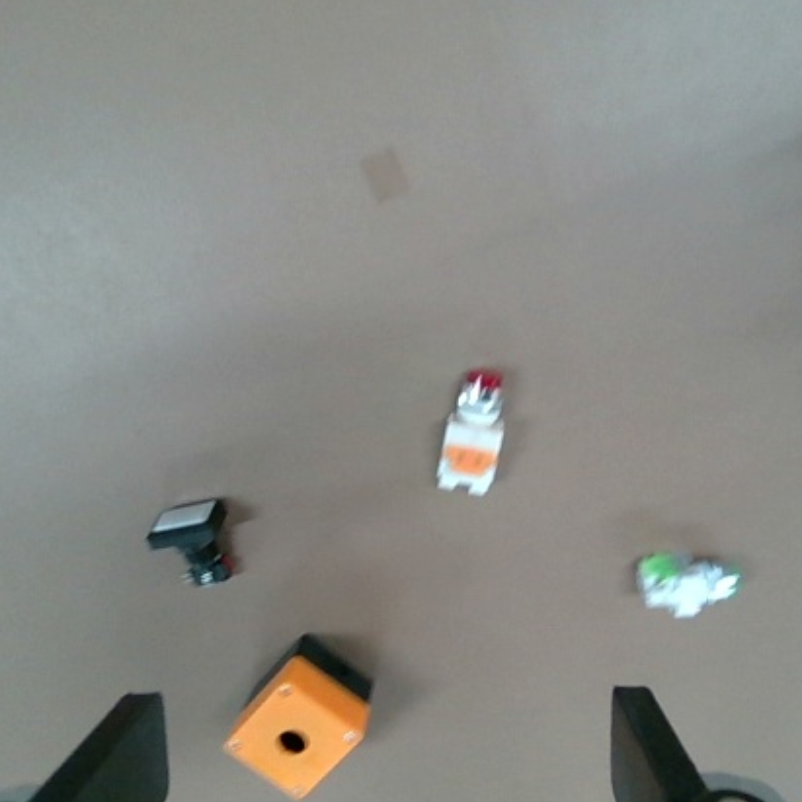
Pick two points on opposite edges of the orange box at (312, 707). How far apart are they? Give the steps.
True size ≈ 9.9 cm
Edges: (262, 775), (347, 663)
Size in the image = √((347 - 262)² + (775 - 663)²) = 141 px
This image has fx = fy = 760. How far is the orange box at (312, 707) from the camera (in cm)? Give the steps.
Depth = focal length × true size / size in the image = 760 × 9.9 / 141 = 53.4 cm
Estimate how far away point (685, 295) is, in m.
0.494
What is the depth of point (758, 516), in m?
0.537
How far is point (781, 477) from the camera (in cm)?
52.8
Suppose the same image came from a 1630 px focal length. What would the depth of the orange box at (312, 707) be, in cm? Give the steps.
Depth = focal length × true size / size in the image = 1630 × 9.9 / 141 = 114.4 cm
